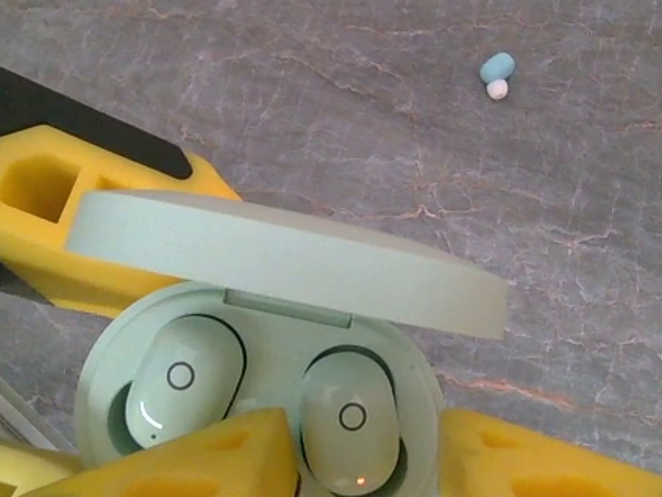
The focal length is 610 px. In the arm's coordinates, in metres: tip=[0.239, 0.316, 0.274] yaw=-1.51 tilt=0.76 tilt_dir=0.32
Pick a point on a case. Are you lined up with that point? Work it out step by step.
Case: pixel (97, 377)
Going straight down, the gripper lands at: (363, 437)
Error right in the picture ≈ -0.042 m
Error up in the picture ≈ 0.009 m
Picture right, in the arm's axes = (cos(yaw), sin(yaw)) = (cos(-1.51), sin(-1.51)) = (0.061, -0.998)
Picture up, in the arm's axes = (-sin(yaw), cos(yaw)) = (0.998, 0.061)
Move = error right · picture right + error up · picture up = -0.042 · (0.061, -0.998) + 0.009 · (0.998, 0.061) = (0.006, 0.042) m
Goal = tip + move = (0.239, 0.316) + (0.006, 0.042) = (0.245, 0.358) m
Length of the move = √(0.006² + 0.042²) = 0.042 m
Lined up (within 0.02 m)? 0.042 ≥ 0.02, so no
